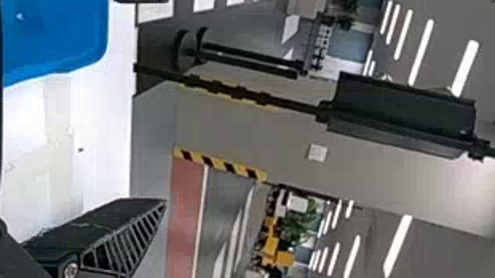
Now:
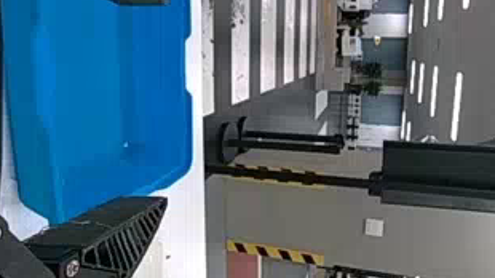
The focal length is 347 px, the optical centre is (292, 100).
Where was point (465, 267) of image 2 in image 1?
[392, 197]
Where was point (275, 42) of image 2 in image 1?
out of view
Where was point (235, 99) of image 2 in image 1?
[197, 7]
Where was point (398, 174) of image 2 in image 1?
[346, 106]
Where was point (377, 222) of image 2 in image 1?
[321, 149]
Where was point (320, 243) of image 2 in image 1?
[264, 161]
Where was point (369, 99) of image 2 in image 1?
[340, 33]
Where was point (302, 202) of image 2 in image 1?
[253, 120]
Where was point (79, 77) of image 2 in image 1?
out of view
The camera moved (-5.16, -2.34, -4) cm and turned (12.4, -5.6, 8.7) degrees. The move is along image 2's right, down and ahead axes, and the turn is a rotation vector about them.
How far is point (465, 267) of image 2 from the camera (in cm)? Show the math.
Match in image 1: (392, 197)
Lens distortion: small
Without the rotation = (392, 197) rotated by (-12.4, 5.6, -8.7) degrees = (462, 268)
Parallax in x = 462 - 465 = -3 px, too small to triangulate
Depth: about 238.1 cm
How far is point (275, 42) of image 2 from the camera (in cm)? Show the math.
Match in image 1: out of view, so can't triangulate
Depth: about 386.8 cm
